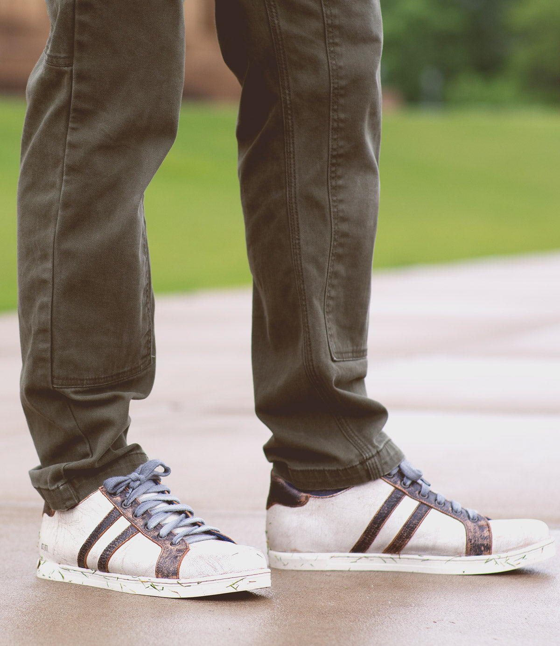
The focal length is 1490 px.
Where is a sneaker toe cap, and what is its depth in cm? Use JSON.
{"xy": [220, 559], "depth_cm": 144.3}
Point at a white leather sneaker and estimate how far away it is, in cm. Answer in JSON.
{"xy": [395, 530], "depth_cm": 154.0}
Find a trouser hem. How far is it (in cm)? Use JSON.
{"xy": [344, 474], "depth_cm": 153.8}
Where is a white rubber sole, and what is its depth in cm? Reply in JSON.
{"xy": [413, 561], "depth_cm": 153.8}
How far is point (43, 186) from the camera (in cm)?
145.5
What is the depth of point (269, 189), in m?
1.533
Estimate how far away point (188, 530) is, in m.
1.474
